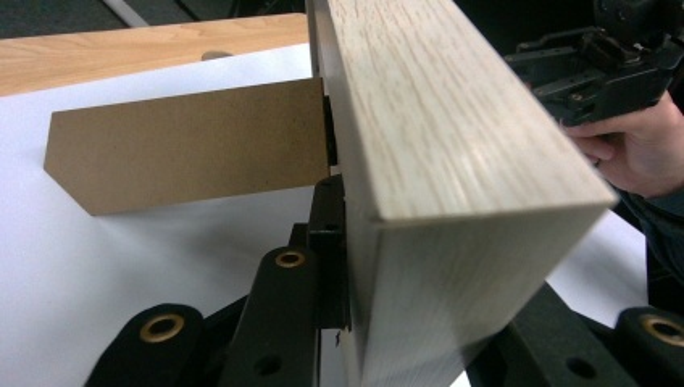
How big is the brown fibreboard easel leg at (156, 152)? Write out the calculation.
Physical size ≈ 15.8 cm
Edges: (44, 168), (324, 130)
Size in the image = √((324 − 44)² + (168 − 130)²) = 283 px
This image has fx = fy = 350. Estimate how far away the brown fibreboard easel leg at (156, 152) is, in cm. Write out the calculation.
Distance = focal length × physical size / size in the image = 350 × 15.8 / 283 = 19.5 cm
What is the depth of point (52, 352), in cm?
16.0
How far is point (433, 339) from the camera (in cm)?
6.2
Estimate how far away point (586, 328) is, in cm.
5.8
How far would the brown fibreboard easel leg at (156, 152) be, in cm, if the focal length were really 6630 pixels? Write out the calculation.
Distance = focal length × physical size / size in the image = 6630 × 15.8 / 283 = 370.2 cm
